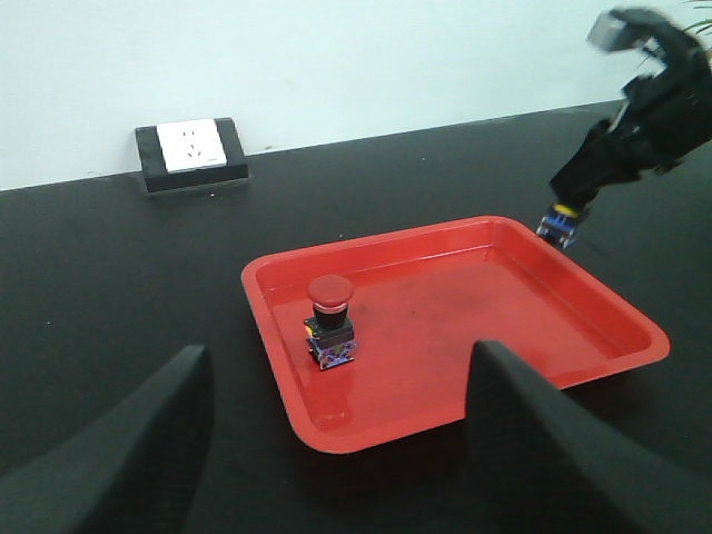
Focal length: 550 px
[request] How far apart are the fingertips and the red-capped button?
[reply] ~0.331 meters
